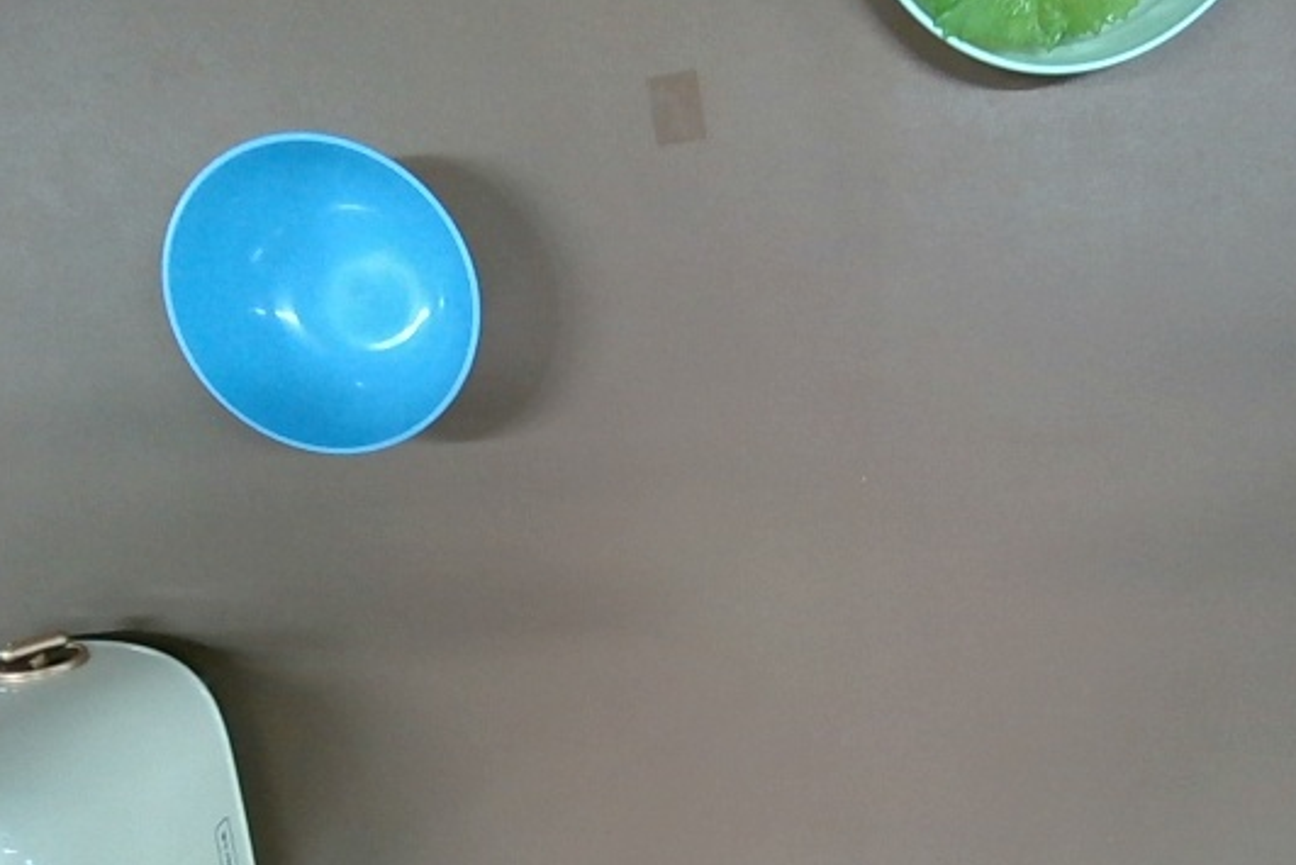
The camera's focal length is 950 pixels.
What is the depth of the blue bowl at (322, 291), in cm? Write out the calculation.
Real size ≈ 13.2 cm
Edge pixels: (216, 397), (425, 188)
Apparent size = √((425 - 216)² + (397 - 188)²) = 296 px
Depth = focal length × real size / apparent size = 950 × 13.2 / 296 = 42.4 cm
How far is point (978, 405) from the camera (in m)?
0.487
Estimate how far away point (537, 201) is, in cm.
44.7
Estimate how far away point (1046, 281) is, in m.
0.468
